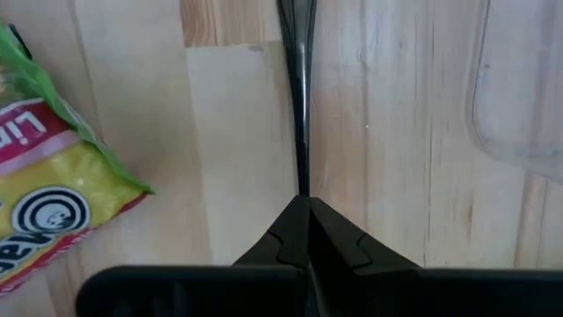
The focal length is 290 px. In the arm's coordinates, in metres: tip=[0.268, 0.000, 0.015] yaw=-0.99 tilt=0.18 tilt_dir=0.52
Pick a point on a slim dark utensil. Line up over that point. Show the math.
Slim dark utensil: pixel (302, 180)
Going straight down, the gripper lands at: (303, 187)
Error right in the image ≈ 0.000 m
Error up in the image ≈ 0.004 m
Image right, in the arm's axes = (cos(yaw), sin(yaw)) = (cos(-0.99), sin(-0.99)) = (0.549, -0.836)
Image up, in the arm's axes = (-sin(yaw), cos(yaw)) = (0.836, 0.549)
Move = error right × image right + error up × image up = 0.000 × (0.549, -0.836) + 0.004 × (0.836, 0.549) = (0.003, 0.002) m
Target = tip + move = (0.268, 0.000) + (0.003, 0.002) = (0.271, 0.002) m
Length of the move = √(0.003² + 0.002²) = 0.004 m
Lined up before the move (within 0.02 m)? 0.004 < 0.02, so yes
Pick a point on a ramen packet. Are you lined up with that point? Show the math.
Ramen packet: pixel (53, 202)
Going straight down, the gripper lands at: (303, 187)
Error right in the image ≈ -0.098 m
Error up in the image ≈ 0.001 m
Image right, in the arm's axes = (cos(yaw), sin(yaw)) = (cos(-0.99), sin(-0.99)) = (0.549, -0.836)
Image up, in the arm's axes = (-sin(yaw), cos(yaw)) = (0.836, 0.549)
Move = error right × image right + error up × image up = -0.098 × (0.549, -0.836) + 0.001 × (0.836, 0.549) = (-0.053, 0.082) m
Target = tip + move = (0.268, 0.000) + (-0.053, 0.082) = (0.215, 0.082) m
Length of the move = √((-0.053)² + 0.082²) = 0.098 m
Lined up (within 0.02 m)? 0.098 ≥ 0.02, so no
